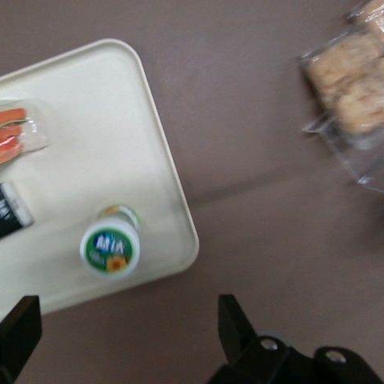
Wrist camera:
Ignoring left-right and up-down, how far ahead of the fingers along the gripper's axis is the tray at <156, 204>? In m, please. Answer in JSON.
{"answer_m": 0.207}
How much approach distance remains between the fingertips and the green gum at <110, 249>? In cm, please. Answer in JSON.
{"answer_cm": 11.0}
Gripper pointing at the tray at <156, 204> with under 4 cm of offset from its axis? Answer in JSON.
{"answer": true}
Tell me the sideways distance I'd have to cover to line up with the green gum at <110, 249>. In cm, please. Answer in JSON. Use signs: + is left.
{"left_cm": 2.7}
